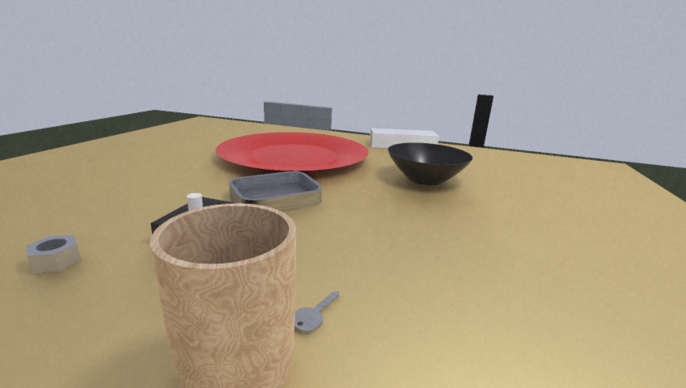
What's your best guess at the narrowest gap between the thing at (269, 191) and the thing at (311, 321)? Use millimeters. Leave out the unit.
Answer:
162
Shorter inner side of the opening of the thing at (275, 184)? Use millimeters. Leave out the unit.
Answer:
75
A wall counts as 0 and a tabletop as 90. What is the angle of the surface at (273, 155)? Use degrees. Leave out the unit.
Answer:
90
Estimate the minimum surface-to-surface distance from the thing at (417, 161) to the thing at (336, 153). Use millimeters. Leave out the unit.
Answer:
47
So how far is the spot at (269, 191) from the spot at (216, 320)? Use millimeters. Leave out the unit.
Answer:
314
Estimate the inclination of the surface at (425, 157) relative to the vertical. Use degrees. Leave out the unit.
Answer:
41
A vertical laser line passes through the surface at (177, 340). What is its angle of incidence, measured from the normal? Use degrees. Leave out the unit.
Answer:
88
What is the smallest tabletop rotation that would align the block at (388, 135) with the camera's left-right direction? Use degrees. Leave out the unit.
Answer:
1
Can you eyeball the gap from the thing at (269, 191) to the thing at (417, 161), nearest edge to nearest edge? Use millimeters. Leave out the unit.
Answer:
125
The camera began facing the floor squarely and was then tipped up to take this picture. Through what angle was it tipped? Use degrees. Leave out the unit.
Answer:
69
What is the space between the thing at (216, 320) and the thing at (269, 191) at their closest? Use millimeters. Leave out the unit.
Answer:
137
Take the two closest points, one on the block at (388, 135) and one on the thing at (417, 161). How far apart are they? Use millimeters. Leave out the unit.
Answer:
125
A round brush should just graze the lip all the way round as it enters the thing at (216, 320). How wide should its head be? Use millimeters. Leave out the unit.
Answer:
63
